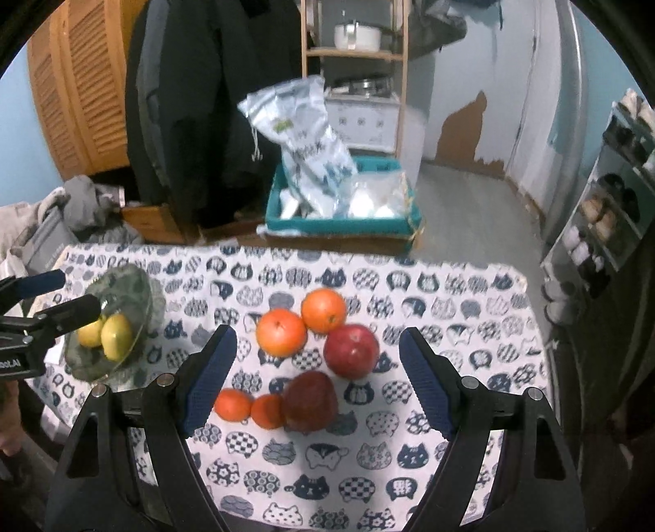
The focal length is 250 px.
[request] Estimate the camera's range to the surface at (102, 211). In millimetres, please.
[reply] about 708 millimetres
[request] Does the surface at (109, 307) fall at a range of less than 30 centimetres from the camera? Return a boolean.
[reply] false
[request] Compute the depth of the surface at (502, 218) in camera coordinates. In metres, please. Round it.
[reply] about 1.10 metres
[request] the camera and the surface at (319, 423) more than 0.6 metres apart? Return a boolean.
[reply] false
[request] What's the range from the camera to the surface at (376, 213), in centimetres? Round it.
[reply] about 55 centimetres
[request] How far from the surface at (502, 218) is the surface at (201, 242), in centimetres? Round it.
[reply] about 152 centimetres
